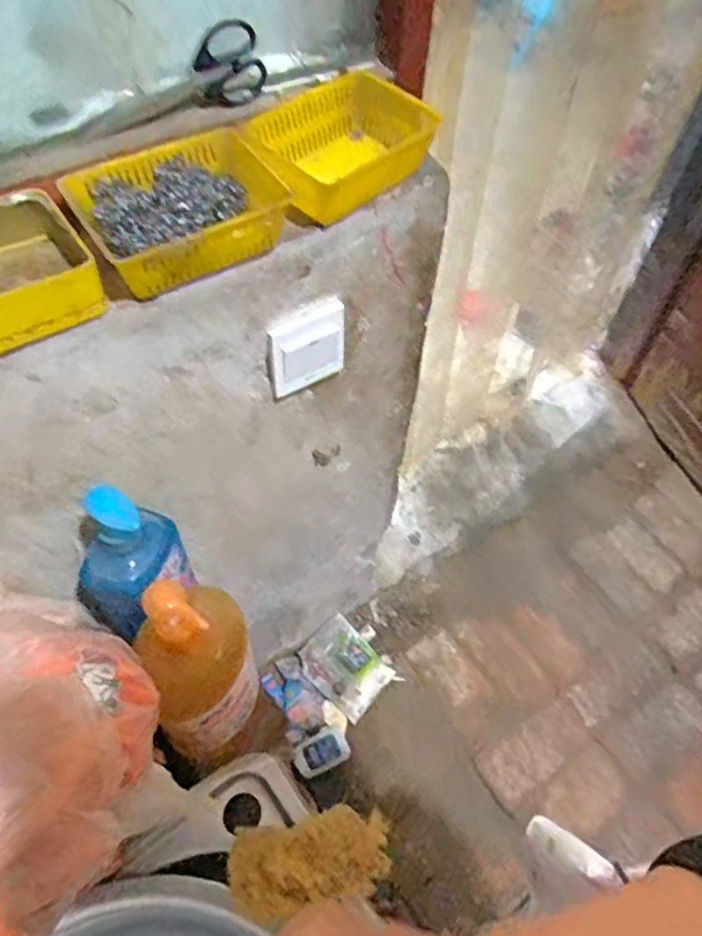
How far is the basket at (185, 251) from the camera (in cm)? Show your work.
Endpoints: (93, 244), (273, 173)
True size ≈ 15.9 cm
Size in pixels = √((273 - 93)² + (244 - 173)²) = 193 px
Focal length ≈ 630 px
Distance from the camera = focal length · true size / size in pixels = 630 · 15.9 / 193 = 51.9 cm
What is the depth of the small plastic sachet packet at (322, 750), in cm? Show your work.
Endpoints: (294, 767), (346, 737)
True size ≈ 11.1 cm
Size in pixels = √((346 - 294)² + (767 - 737)²) = 60 px
Distance from the camera = focal length · true size / size in pixels = 630 · 11.1 / 60 = 116.5 cm
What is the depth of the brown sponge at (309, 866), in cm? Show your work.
Endpoints: (229, 885), (388, 843)
True size ≈ 12.5 cm
Size in pixels = √((388 - 229)² + (885 - 843)²) = 164 px
Distance from the camera = focal length · true size / size in pixels = 630 · 12.5 / 164 = 48.0 cm
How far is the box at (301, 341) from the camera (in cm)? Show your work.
Endpoints: (335, 296), (275, 399)
True size ≈ 12.4 cm
Size in pixels = √((335 - 275)² + (399 - 296)²) = 119 px
Distance from the camera = focal length · true size / size in pixels = 630 · 12.4 / 119 = 65.6 cm
